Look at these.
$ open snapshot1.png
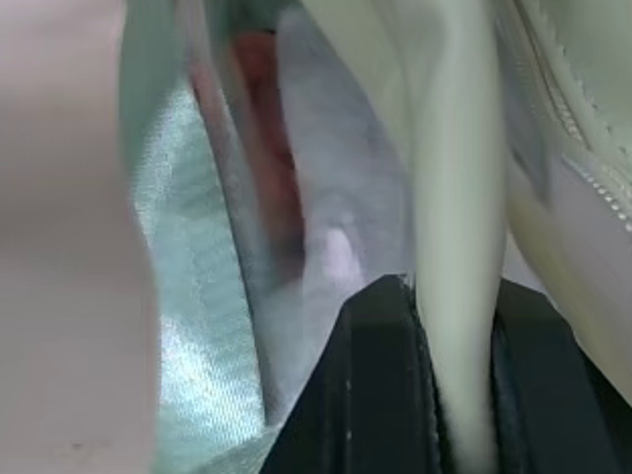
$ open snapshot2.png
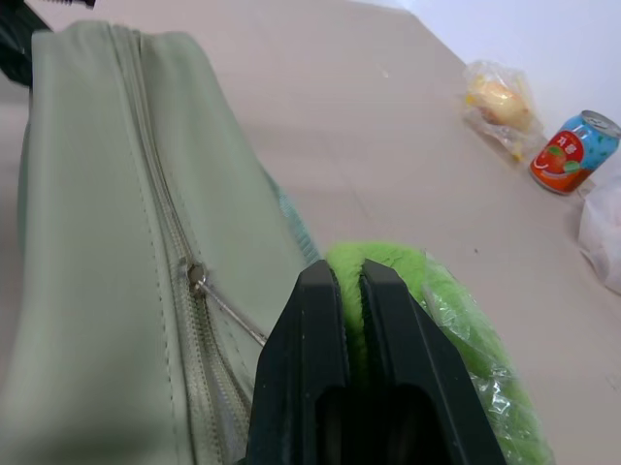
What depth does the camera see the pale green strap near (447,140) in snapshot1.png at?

7.9 cm

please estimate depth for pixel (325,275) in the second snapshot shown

8.2 cm

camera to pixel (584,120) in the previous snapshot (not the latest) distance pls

10.1 cm

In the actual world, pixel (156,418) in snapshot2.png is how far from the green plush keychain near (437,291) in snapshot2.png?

7.6 cm

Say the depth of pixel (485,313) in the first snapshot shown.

7.2 cm

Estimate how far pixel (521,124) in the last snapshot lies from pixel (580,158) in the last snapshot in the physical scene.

11.3 cm

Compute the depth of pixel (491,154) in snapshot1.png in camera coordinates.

7.8 cm

